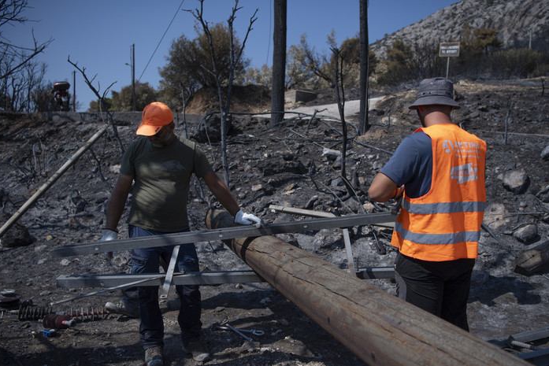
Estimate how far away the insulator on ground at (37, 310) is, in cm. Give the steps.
Edges: (17, 312), (53, 312)
Physical size ≈ 31.2 cm
Size in the image = 53 - 17 = 36 px
Focal length ≈ 420 px
Distance = focal length × physical size / size in the image = 420 × 31.2 / 36 = 364.0 cm
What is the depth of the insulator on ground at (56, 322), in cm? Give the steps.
Edges: (41, 320), (74, 323)
Physical size ≈ 26.7 cm
Size in the image = √((74 - 41)² + (323 - 320)²) = 33 px
Distance = focal length × physical size / size in the image = 420 × 26.7 / 33 = 339.8 cm
